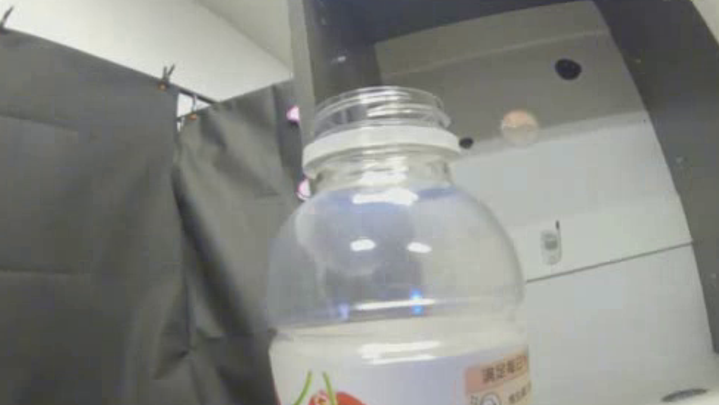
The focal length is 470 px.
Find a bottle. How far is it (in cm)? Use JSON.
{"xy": [391, 281], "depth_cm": 9.2}
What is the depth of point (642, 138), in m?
0.567
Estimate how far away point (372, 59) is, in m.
0.645
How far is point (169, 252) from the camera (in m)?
1.046
